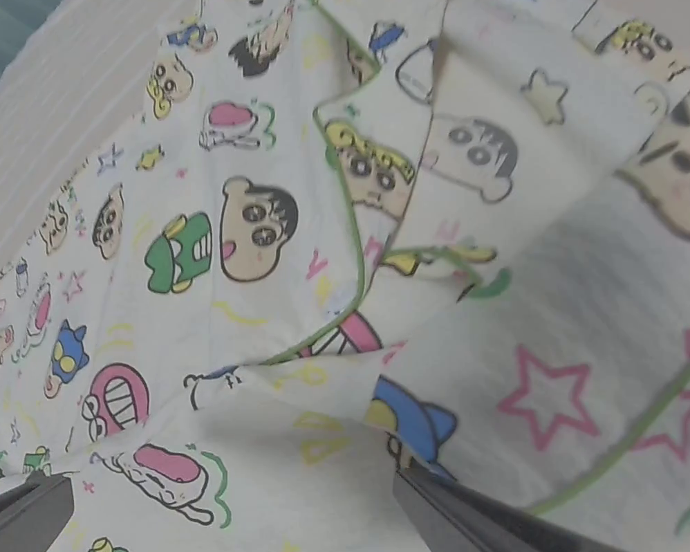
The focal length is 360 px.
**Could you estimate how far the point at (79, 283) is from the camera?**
20.1 centimetres

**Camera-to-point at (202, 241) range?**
17.8 centimetres

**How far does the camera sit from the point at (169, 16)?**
29.7 centimetres

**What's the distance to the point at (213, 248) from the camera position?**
16.5 centimetres

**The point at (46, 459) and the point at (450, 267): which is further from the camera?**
The point at (46, 459)

